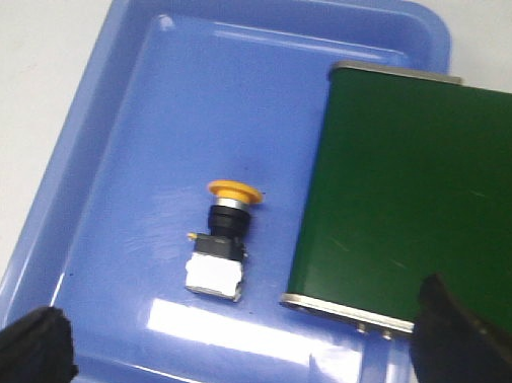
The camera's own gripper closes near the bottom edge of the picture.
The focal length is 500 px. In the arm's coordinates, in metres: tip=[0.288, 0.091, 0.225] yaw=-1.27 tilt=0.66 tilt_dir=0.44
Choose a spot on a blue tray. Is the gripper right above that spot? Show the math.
Blue tray: at (199, 91)
Going straight down, the gripper lands at: (264, 372)
Gap right in the image ~ -0.055 m
Gap up in the image ~ 0.212 m
Image right, in the arm's axes = (cos(yaw), sin(yaw)) = (cos(-1.27), sin(-1.27)) = (0.296, -0.955)
Image up, in the arm's axes = (-sin(yaw), cos(yaw)) = (0.955, 0.296)
Move = gap right * image right + gap up * image up = -0.055 * (0.296, -0.955) + 0.212 * (0.955, 0.296) = (0.186, 0.115) m
Target = tip + move = (0.288, 0.091) + (0.186, 0.115) = (0.474, 0.206) m
Distance to move = sqrt(0.186**2 + 0.115**2) = 0.219 m
Lined up (within 0.02 m)? 0.219 >= 0.02, so no
